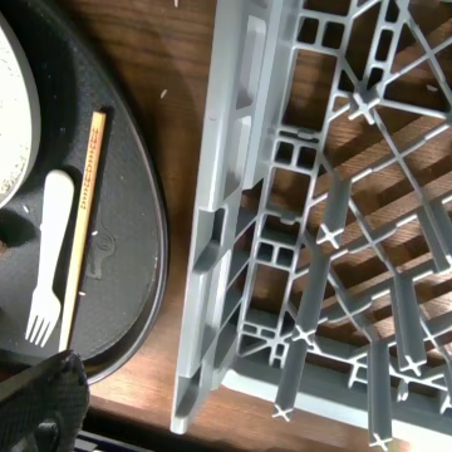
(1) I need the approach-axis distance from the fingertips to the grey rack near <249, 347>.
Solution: 17.1 centimeters.
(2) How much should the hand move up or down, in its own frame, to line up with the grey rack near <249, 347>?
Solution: Move the gripper 14.2 centimeters down.
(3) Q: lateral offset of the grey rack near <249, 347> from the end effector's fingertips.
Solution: I'd say 2.1 centimeters left.
